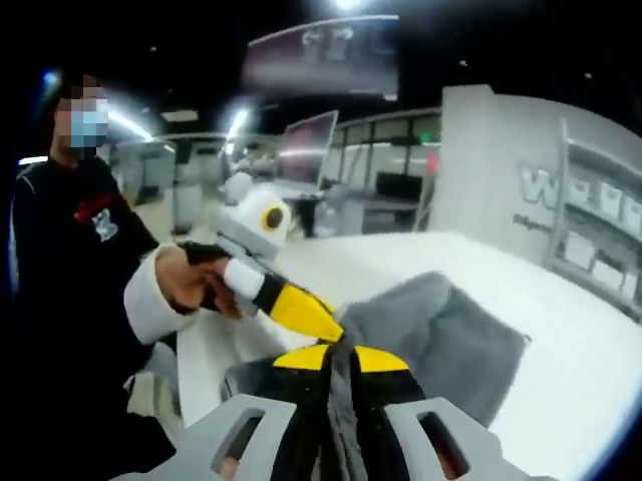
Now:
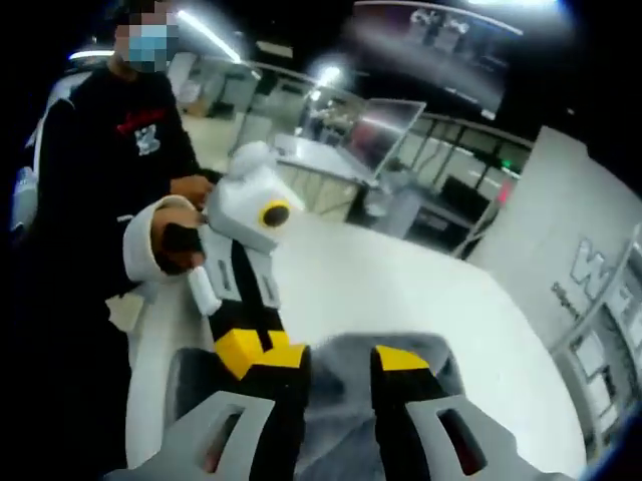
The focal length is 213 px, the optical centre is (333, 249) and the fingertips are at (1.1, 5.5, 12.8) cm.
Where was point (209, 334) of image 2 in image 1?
[241, 349]
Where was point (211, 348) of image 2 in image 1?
[250, 359]
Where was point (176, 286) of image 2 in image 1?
[194, 324]
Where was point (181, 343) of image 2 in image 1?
[223, 364]
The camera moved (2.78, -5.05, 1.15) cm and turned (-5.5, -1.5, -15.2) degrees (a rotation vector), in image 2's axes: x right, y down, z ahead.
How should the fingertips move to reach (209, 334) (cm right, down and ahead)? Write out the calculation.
In image 1: (241, 349)
Lens distortion: too large to triangulate
Estimated depth ≈ 21.0 cm
Right of the camera ≈ -15.0 cm
Down from the camera ≈ 10.2 cm
Offset = (right, down, depth) − fingertips = (-15.0, 10.2, 21.0) − (1.1, 5.5, 12.8) = (-16.1, 4.7, 8.2) cm
Between the fingers? no
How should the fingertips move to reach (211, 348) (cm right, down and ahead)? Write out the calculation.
In image 1: (250, 359)
Lens distortion: too large to triangulate
Estimated depth ≈ 19.5 cm
Right of the camera ≈ -14.0 cm
Down from the camera ≈ 11.3 cm
Offset = (right, down, depth) − fingertips = (-14.0, 11.3, 19.5) − (1.1, 5.5, 12.8) = (-15.1, 5.8, 6.7) cm
Between the fingers? no
